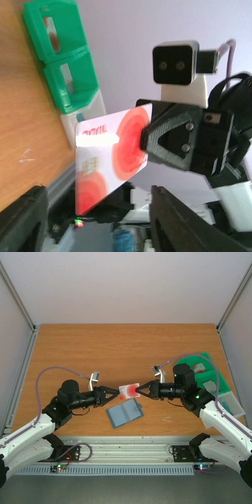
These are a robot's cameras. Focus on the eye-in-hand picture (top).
Query: Along the gripper's pointing direction, how far is the fingertip plane from the card at 107,154? (Unit: inches)
Result: 1.2
Query: In the camera's picture, would you move the gripper up or down to point at the bin at 62,56?
Result: up
Query: To grab the bin at 62,56, do I steer left or right?
Result: left
Query: Please report the left/right offset of the card at 107,154 from the gripper. (Unit: inches) Count right as positive.
Result: 0.2
Query: I need the approach-axis distance from the fingertips to the bin at 62,56. (Unit: inches)
Result: 15.6
